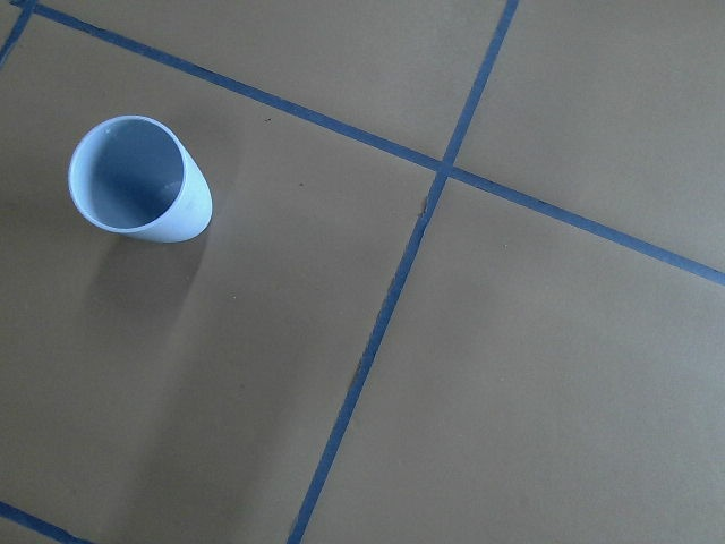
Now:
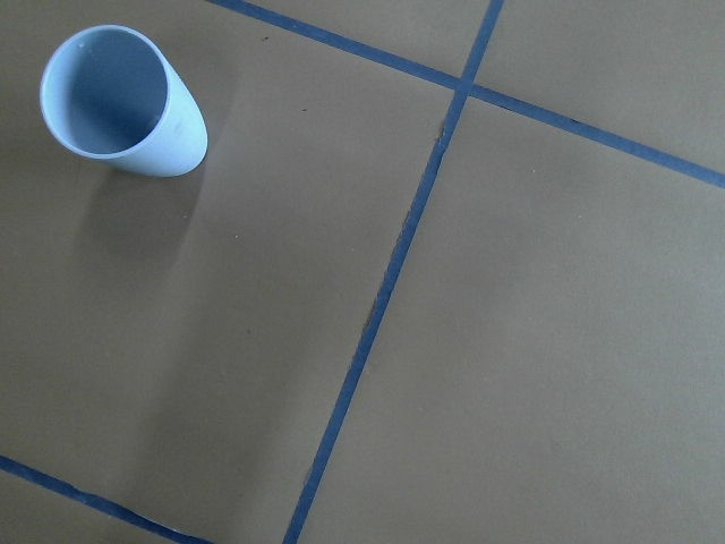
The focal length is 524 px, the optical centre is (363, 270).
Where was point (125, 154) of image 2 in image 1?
[141, 229]
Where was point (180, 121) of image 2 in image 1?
[192, 199]
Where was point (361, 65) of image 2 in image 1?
[354, 146]
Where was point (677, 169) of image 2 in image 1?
[633, 247]
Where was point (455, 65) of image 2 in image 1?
[437, 149]
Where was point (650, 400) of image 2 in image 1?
[611, 458]
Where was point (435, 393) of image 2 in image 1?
[414, 448]
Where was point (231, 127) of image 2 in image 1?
[234, 198]
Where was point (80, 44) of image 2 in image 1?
[107, 130]
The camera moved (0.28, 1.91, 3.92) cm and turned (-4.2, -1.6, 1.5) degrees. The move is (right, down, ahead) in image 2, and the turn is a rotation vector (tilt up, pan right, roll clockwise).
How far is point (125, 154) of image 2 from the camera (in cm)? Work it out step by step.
Match in image 1: (141, 229)
Lens distortion: small
Corrected for the turn = (141, 229) rotated by (4.2, 1.6, -1.5) degrees = (155, 196)
Shift in y = 196 − 154 = 42 px
Pixels from centre = 196 − 270 = -74 px
Depth = (focal length × move down − pixels from centre × move ahead) ÷ shift = (524 × 1.91 − (-74) × 3.92) ÷ 42 = (1000.84 − (-290.08)) ÷ 42 = 1290.92 ÷ 42 = 30.7 cm
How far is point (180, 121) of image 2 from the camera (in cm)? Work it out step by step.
Match in image 1: (192, 199)
Lens distortion: small
Corrected for the turn = (192, 199) rotated by (4.2, 1.6, -1.5) degrees = (204, 165)
Shift in y = 165 − 121 = 44 px
Pixels from centre = 165 − 270 = -105 px
Depth = (focal length × move down − pixels from centre × move ahead) ÷ shift = (524 × 1.91 − (-105) × 3.92) ÷ 44 = (1000.84 − (-411.6)) ÷ 44 = 1412.44 ÷ 44 = 32.1 cm
